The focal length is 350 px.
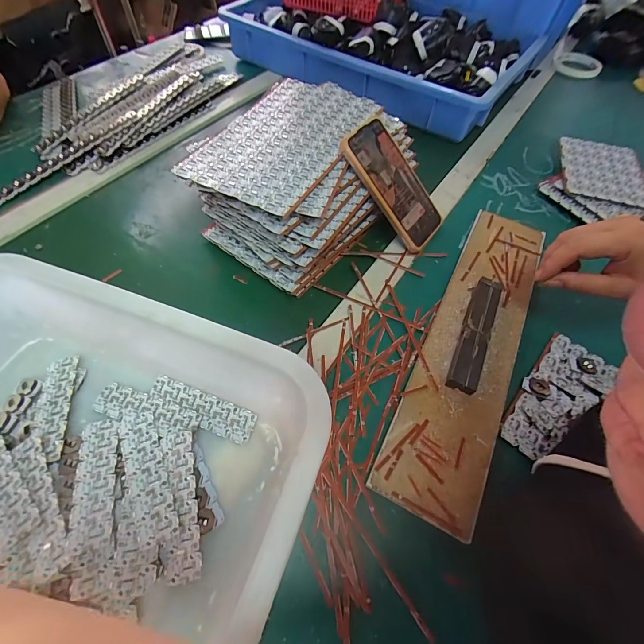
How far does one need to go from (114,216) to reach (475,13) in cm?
83.5

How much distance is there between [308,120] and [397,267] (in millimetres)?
223

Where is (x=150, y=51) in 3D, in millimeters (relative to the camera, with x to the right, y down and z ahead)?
(-376, -590, 747)

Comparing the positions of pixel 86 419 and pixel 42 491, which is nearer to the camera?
pixel 42 491

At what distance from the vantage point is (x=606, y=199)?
51.2cm

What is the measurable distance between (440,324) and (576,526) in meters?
0.203

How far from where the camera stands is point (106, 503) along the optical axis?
0.893 feet

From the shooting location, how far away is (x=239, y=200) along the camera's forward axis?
37.5 centimetres

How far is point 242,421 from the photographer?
1.047 ft

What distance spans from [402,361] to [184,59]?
0.778 m

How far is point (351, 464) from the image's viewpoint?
31.5 centimetres

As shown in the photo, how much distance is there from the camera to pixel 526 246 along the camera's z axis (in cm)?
46.9

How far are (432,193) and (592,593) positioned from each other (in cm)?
47.1

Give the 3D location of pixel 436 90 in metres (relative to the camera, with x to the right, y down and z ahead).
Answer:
(0.183, -0.373, 0.567)

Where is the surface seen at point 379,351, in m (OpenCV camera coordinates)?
(0.061, 0.031, 0.376)

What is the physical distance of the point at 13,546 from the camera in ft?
0.829

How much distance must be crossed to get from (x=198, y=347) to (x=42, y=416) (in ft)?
0.550

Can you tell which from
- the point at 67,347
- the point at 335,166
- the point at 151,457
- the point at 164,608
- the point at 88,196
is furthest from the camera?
the point at 88,196

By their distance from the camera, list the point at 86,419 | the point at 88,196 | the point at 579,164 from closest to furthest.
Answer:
the point at 86,419, the point at 88,196, the point at 579,164

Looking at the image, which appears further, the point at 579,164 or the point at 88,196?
the point at 579,164

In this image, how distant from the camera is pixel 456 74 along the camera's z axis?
602mm

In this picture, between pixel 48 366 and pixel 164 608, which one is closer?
pixel 164 608

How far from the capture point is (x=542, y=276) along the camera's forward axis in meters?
0.356
